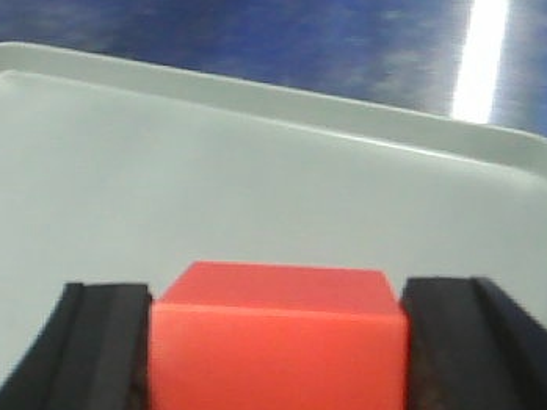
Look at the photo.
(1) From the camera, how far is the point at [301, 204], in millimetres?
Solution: 345 mm.
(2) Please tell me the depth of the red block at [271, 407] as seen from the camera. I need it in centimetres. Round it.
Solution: I'd say 10 cm.
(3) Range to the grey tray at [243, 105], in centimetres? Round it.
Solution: That's 38 cm.
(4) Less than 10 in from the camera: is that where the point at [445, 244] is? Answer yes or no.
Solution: no
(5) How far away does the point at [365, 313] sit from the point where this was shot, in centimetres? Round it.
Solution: It's roughly 9 cm from the lens.
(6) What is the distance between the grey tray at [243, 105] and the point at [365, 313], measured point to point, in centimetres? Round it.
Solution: Straight line: 30 cm.
